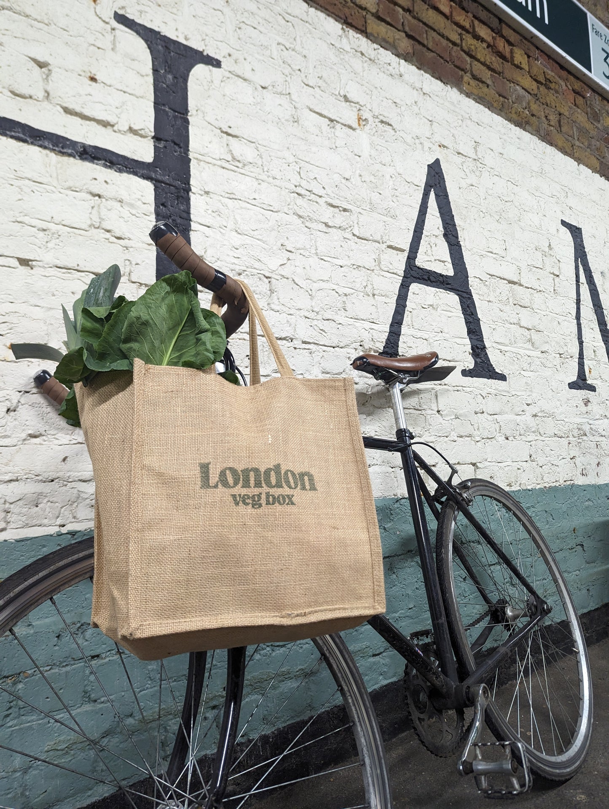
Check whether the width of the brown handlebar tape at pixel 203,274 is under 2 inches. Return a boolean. True
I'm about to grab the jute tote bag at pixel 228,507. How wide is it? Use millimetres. 416 millimetres
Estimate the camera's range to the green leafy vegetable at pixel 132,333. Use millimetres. 923 millimetres
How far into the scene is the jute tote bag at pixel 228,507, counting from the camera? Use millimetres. 893 millimetres
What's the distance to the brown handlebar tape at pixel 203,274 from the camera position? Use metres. 0.995 metres
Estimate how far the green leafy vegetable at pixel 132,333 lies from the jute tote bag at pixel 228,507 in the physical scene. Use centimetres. 23.9 centimetres
